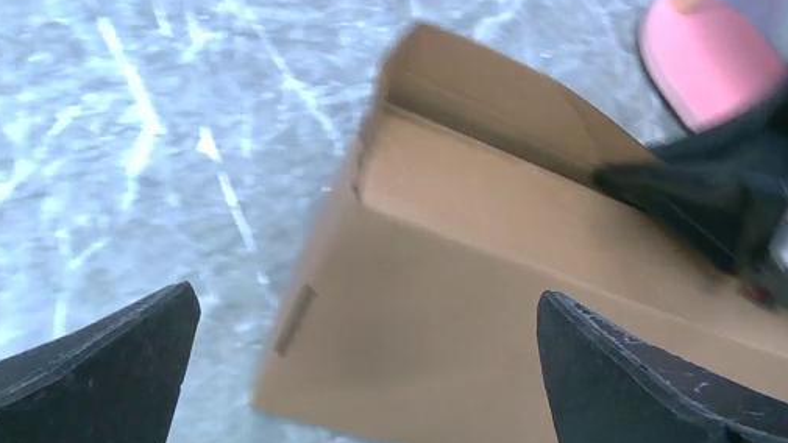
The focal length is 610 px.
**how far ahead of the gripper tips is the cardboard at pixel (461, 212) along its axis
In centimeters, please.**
8.2 cm

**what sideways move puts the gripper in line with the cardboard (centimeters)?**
3.4 cm right

